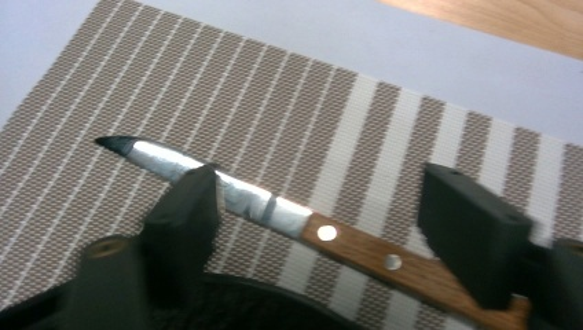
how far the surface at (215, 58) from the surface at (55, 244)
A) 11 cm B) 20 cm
A
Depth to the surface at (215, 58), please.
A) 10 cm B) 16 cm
B
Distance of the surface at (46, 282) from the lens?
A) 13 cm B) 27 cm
A
